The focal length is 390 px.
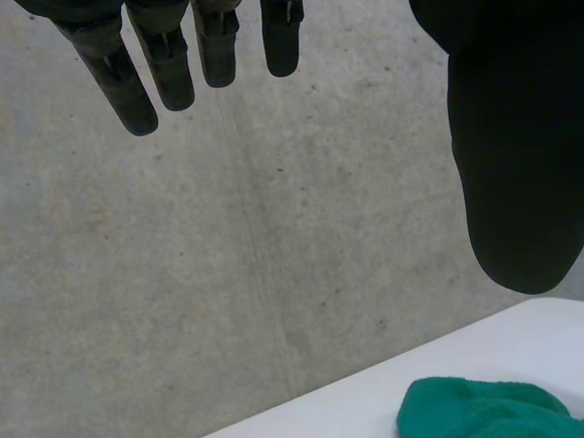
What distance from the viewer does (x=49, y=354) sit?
2.017 ft

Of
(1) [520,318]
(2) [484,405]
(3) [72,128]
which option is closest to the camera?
(2) [484,405]

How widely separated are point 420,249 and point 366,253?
0.134m

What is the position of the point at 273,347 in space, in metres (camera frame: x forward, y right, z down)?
(0.735, -0.034, 0.241)

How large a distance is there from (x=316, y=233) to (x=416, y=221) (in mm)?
238

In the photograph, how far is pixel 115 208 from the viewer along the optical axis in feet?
2.162

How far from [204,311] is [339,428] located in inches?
11.68

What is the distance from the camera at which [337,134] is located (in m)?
0.801

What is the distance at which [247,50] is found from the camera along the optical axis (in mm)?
750

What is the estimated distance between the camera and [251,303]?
72.5cm

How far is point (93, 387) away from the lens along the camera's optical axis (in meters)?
0.633

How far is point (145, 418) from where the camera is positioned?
2.150ft

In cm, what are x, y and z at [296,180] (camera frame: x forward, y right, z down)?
(76.7, 0.8, -7.4)

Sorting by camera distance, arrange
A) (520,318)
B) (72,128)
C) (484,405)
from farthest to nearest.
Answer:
(520,318) → (72,128) → (484,405)

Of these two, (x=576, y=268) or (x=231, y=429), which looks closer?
(x=231, y=429)

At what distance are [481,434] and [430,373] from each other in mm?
301

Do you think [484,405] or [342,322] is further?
[342,322]

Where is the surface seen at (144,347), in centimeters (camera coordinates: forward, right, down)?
(66.1, -24.9, 21.7)

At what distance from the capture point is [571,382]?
22.18 inches

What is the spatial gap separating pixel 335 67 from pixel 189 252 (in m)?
0.470

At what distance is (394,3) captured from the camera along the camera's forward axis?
0.863m

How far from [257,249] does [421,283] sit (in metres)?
0.372

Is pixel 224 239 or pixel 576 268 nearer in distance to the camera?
pixel 224 239
